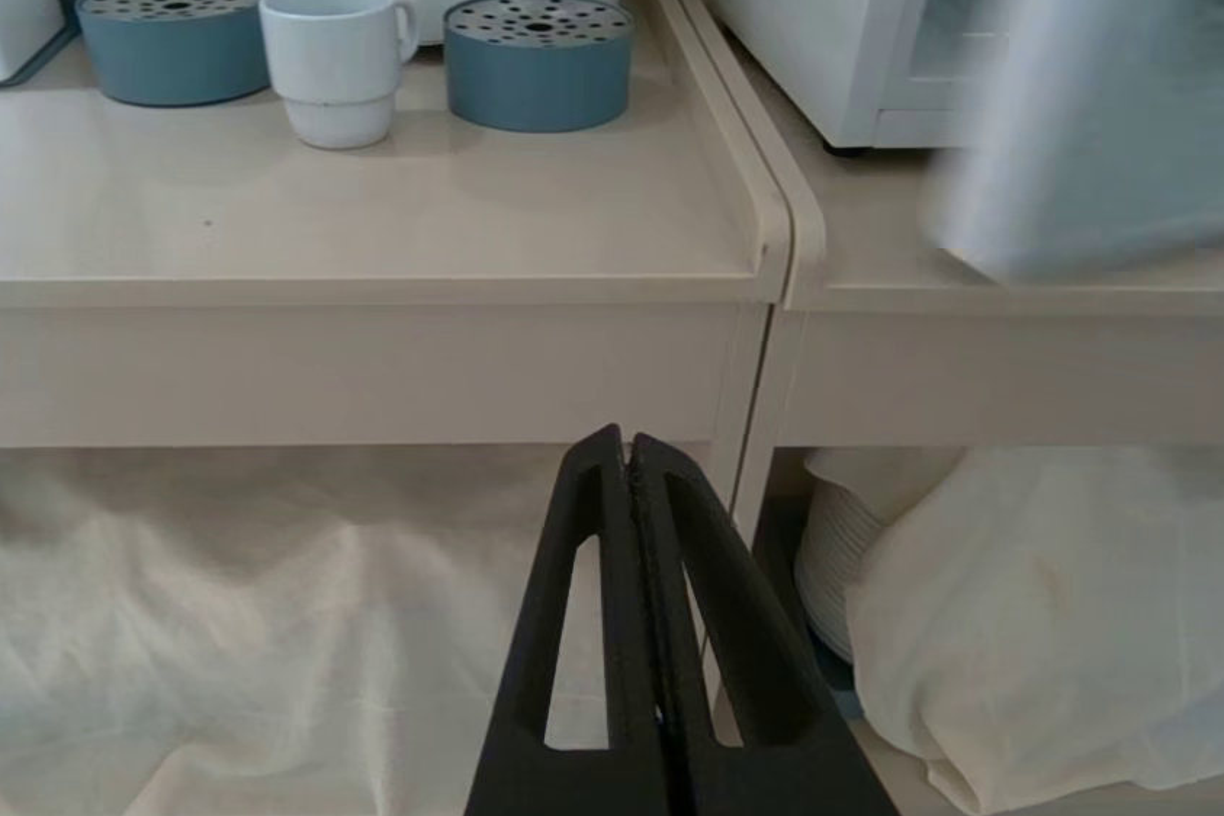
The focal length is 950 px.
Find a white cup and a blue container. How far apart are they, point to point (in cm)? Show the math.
White cup: at (341, 37), depth: about 50.1 cm
Blue container: at (540, 47), depth: about 53.9 cm
Difference across the image: about 10.6 cm
Depth difference = 53.9 - 50.1 = 3.8 cm
Straight-line distance = sqrt(difference across the image^2 + depth difference^2) = sqrt(10.6^2 + 3.8^2) = 11.3 cm
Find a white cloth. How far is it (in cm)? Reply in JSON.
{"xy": [141, 654], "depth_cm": 73.9}
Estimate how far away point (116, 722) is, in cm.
77.0
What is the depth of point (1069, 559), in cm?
72.0
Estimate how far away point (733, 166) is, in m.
0.476
